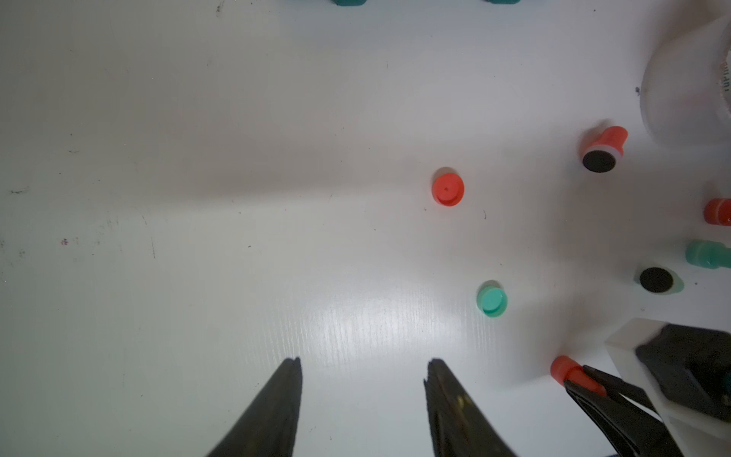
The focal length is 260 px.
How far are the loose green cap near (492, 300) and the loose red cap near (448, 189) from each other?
0.107 m.
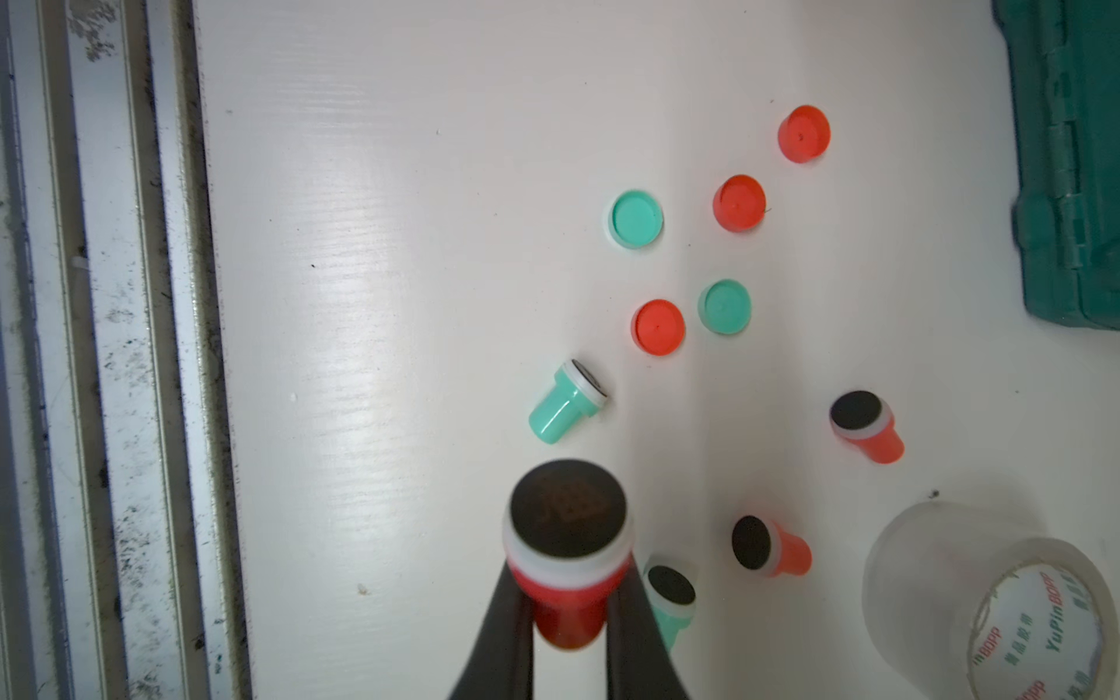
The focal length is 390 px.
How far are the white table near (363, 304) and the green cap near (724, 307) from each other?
0.179 m.
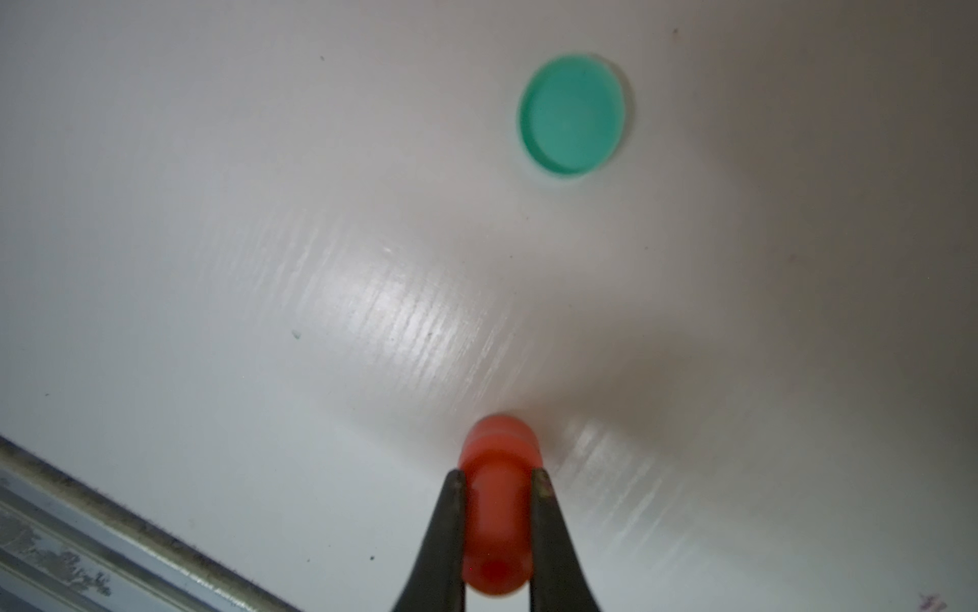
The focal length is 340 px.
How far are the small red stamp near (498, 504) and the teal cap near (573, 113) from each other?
0.091 m.
